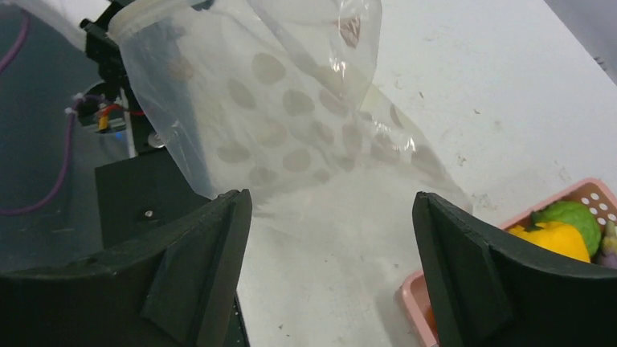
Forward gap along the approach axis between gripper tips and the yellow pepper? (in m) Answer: 0.084m
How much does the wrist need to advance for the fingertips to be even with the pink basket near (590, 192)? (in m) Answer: 0.157m
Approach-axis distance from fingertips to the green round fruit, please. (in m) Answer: 0.130m
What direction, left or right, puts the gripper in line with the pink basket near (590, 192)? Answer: Right
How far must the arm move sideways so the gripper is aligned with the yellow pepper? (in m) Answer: 0.226m right
